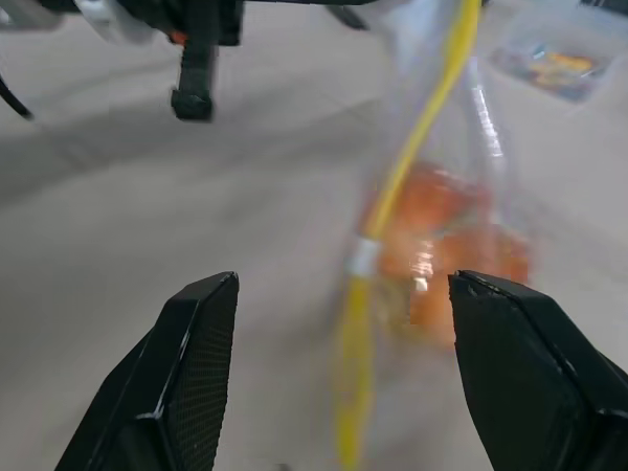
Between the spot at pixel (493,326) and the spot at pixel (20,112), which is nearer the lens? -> the spot at pixel (493,326)
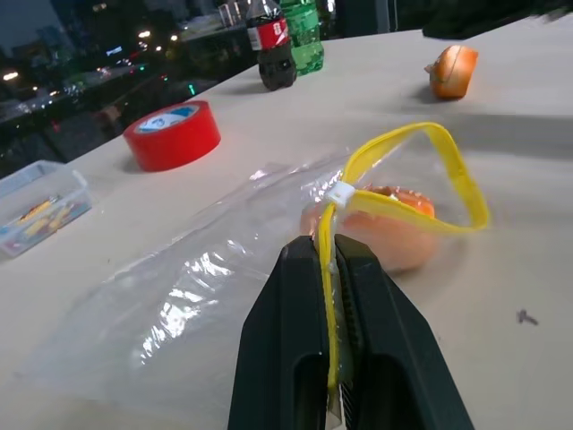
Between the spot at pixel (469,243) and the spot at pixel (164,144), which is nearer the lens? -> the spot at pixel (469,243)
